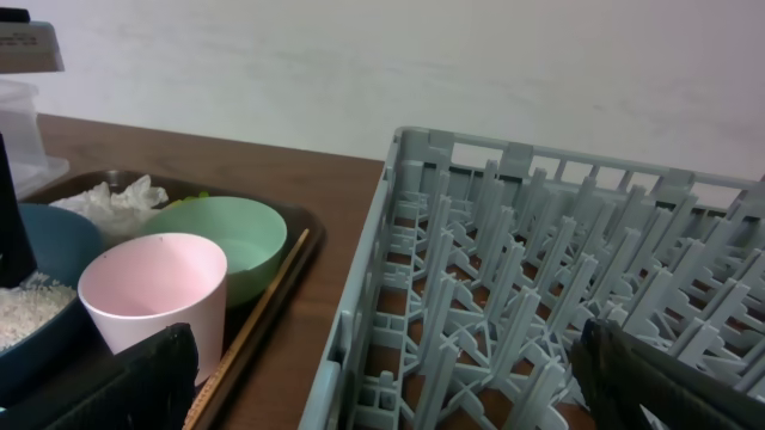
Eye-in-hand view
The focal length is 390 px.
Question: Rotating the image by a full turn, which half holds the black tray @ (86, 351), right or left?
Answer: left

Question: If the photo were rotated 360 degrees, which side would the black tray @ (86, 351) end up on, right or left?
Answer: left

